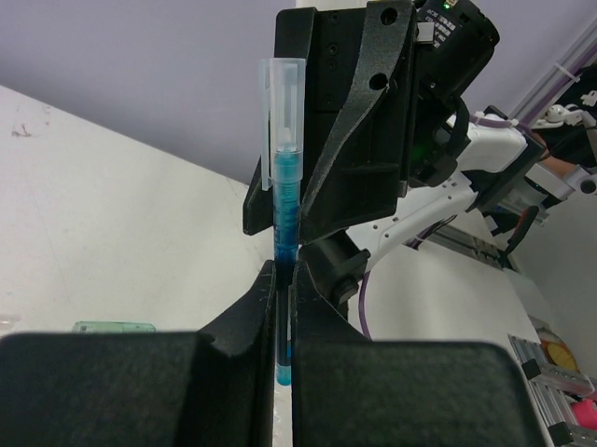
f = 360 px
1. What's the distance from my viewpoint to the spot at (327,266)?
44.9 cm
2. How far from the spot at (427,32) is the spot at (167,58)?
56.3 cm
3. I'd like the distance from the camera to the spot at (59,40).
60.2 cm
